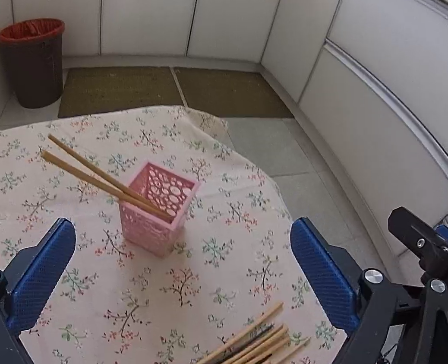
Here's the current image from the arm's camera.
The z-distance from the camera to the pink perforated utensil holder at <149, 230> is 30.9 cm.
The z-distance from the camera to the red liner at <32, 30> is 70.6 cm.
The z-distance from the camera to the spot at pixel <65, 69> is 99.8 cm.
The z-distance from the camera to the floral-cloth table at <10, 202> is 32.4 cm.
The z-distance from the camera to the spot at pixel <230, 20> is 106.9 cm.
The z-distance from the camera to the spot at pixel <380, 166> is 74.1 cm.
